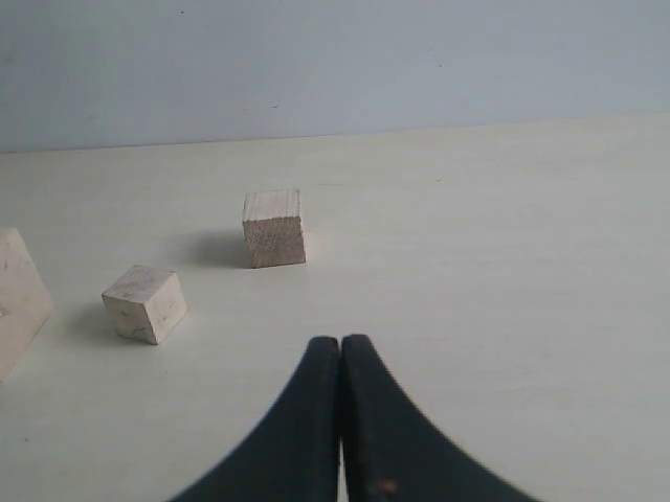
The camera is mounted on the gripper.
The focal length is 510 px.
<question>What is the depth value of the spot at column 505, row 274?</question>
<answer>Estimated at 42.0 centimetres.</answer>
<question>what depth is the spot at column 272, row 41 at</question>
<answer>Its depth is about 63.3 centimetres.</answer>
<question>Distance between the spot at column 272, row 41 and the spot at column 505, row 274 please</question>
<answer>40.3 centimetres or so.</answer>
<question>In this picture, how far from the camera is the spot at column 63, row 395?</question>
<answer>I'd estimate 35.3 centimetres.</answer>
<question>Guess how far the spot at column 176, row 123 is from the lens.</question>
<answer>It's 70.0 centimetres away.</answer>
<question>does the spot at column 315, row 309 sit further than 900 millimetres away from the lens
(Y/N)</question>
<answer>N</answer>
